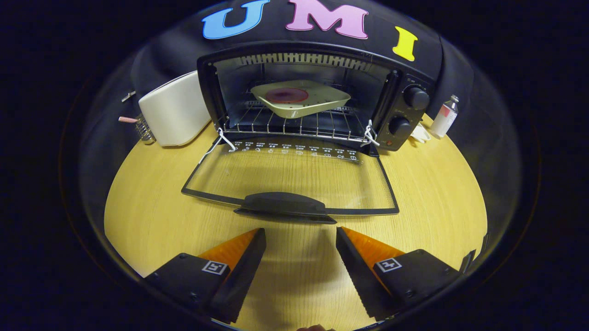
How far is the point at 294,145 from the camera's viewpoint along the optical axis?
25.8 centimetres

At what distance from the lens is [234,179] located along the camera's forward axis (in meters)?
0.21

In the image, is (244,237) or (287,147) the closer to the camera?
(244,237)

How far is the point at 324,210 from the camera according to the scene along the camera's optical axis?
5.99 inches

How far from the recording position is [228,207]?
18.2 cm

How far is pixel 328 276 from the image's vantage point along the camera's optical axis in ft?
0.42

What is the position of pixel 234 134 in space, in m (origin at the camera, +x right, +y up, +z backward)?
(-0.110, 0.073, -0.237)

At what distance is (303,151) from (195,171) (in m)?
0.19

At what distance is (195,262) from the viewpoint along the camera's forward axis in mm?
61

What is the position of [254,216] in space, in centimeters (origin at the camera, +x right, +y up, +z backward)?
(-5.3, -6.2, -17.0)

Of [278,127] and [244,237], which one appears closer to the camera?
[244,237]

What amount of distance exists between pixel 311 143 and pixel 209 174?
0.18m

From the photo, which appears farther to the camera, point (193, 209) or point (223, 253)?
point (193, 209)

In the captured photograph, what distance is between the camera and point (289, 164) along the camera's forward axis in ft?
0.76

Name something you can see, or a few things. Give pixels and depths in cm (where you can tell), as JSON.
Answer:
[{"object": "black toaster oven", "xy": [405, 110], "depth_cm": 16.5}, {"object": "cream-coloured toaster", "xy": [174, 110]}, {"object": "wooden table", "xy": [152, 207]}, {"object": "dark handle", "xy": [283, 207], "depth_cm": 15.2}, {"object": "small bottle", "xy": [444, 116]}, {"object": "small wire holder", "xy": [143, 129]}]

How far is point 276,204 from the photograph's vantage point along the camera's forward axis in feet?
0.50

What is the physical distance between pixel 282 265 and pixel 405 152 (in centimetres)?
33.3

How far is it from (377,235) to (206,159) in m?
0.30
